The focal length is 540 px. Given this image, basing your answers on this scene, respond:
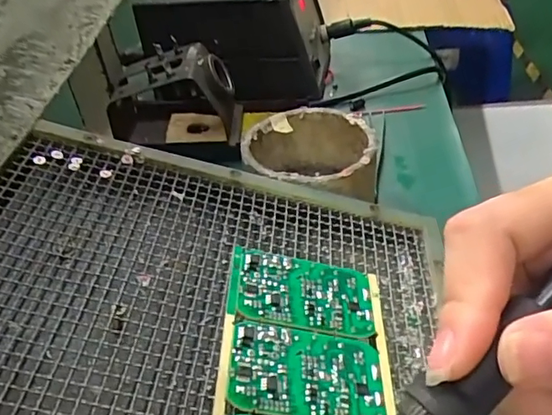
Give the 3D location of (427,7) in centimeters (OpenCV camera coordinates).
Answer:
(28.3, -37.3, 100.4)

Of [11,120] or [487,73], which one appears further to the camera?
[487,73]

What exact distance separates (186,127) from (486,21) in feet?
2.916

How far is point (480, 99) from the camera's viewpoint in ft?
4.220

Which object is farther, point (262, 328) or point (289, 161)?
point (289, 161)

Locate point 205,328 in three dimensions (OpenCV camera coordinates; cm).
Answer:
(-3.1, 5.3, 23.7)

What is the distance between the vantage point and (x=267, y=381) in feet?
0.651

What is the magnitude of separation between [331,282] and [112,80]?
309 mm

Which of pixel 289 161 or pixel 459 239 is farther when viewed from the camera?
pixel 289 161

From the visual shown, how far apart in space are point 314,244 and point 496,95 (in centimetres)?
116.9

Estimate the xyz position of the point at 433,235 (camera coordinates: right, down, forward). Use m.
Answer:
(0.092, 0.016, 0.312)

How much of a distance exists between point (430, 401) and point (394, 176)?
10.87 inches

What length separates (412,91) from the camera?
0.513 meters

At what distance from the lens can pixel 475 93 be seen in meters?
1.267

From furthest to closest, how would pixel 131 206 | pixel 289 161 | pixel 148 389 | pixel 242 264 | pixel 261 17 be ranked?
pixel 261 17
pixel 289 161
pixel 131 206
pixel 242 264
pixel 148 389

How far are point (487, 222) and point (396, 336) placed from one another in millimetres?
116

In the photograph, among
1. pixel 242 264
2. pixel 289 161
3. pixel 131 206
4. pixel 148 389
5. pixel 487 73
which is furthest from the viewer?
pixel 487 73

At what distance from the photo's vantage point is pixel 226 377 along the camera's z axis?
0.645 feet

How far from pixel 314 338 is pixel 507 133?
91.2 cm

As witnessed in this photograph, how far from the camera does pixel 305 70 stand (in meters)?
0.488

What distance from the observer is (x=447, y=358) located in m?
0.147

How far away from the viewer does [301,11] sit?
492 millimetres

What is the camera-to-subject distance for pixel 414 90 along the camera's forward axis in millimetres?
514
